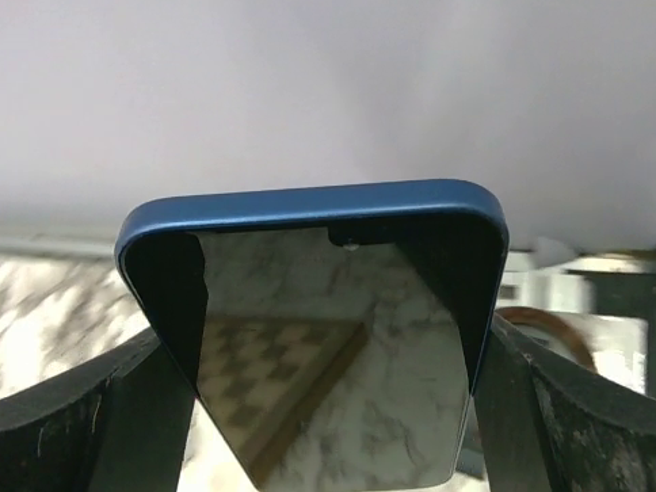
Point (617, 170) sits 23.7 cm from the camera.
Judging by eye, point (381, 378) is 12.7 cm from the camera.
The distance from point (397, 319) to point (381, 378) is 2.4 cm.
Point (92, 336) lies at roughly 40.1 cm from the camera.
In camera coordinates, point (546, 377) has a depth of 8.9 cm.
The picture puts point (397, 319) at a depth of 11.0 cm.
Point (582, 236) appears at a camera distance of 33.0 cm.
